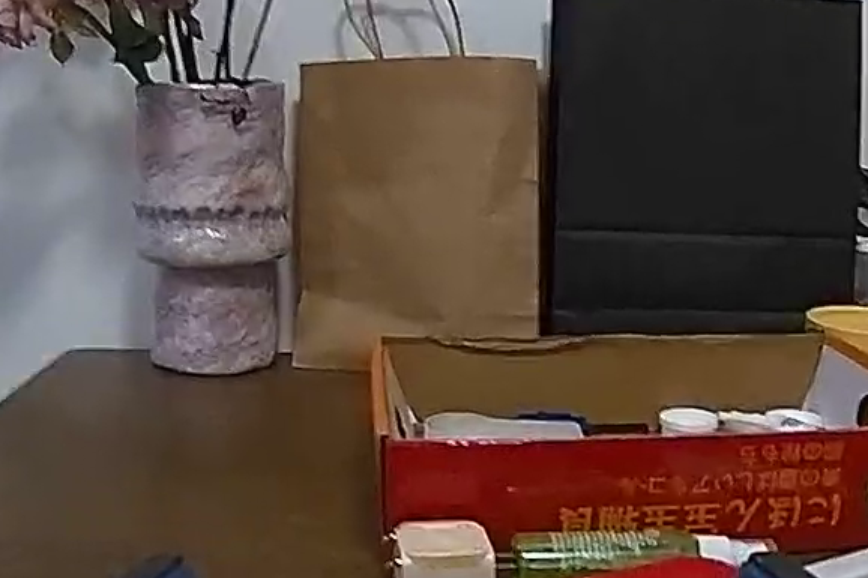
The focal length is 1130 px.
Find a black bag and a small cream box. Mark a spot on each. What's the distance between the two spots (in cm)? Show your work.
Black bag: at (702, 158), depth ≈ 88.7 cm
Small cream box: at (442, 569), depth ≈ 50.0 cm
Gap across the image ≈ 30.8 cm
Depth gap = 88.7 - 50.0 = 38.7 cm
Straight-line distance = sqrt(gap across the image^2 + depth gap^2) = sqrt(30.8^2 + 38.7^2) = 49.5 cm
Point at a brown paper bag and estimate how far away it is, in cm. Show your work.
Position in the image: (418, 210)
Opposite edges: (298, 163), (537, 166)
Apparent size = sqrt((537 - 298)^2 + (166 - 163)^2) = 239 px
Real size ≈ 20.6 cm
Depth = focal length * real size / apparent size = 1130 * 20.6 / 239 = 97.4 cm
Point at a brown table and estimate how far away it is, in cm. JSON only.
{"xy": [206, 496], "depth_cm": 65.2}
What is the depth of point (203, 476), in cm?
68.3
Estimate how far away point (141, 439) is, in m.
0.750
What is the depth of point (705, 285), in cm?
90.2
